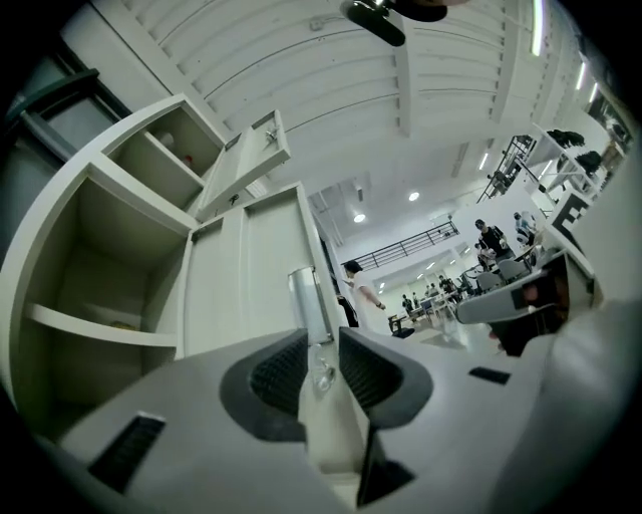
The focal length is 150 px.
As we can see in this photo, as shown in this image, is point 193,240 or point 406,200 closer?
point 193,240

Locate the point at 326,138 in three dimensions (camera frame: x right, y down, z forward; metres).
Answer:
(0.044, -1.298, 1.406)

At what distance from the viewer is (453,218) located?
593.3 cm

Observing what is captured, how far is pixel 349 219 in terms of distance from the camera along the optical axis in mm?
6301

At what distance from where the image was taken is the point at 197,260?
236 millimetres

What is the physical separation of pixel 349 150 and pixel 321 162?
1.200 ft

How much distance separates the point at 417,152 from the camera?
62.82 inches

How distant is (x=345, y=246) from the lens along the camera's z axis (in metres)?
7.210

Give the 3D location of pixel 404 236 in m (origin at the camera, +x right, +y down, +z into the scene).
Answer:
(3.743, -0.934, 6.379)

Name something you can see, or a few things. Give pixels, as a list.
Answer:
- chrome handle plate [306,302]

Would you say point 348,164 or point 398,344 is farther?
point 348,164

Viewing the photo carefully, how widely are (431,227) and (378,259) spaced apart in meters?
3.057

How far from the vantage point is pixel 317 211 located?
540.7cm

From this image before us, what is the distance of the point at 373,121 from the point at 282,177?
1.254m

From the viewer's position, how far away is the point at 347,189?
4924 mm

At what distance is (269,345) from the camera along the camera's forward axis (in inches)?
3.04

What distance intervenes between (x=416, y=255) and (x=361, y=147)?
19.320 feet
